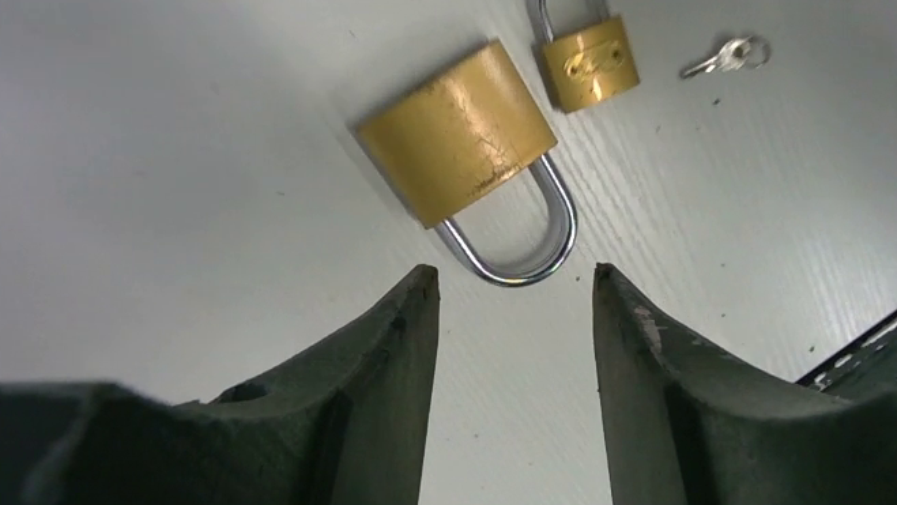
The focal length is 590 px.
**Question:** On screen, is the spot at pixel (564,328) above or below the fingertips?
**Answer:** below

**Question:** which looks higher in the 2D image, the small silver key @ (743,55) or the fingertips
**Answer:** the small silver key @ (743,55)

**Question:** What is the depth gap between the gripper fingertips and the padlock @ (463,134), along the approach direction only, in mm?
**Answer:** 84 millimetres

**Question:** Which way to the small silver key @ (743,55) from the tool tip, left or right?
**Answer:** right

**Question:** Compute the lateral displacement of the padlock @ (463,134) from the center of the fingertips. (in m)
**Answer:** 0.020 metres left

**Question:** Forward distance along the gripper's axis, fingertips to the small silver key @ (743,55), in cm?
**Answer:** 14.7 centimetres

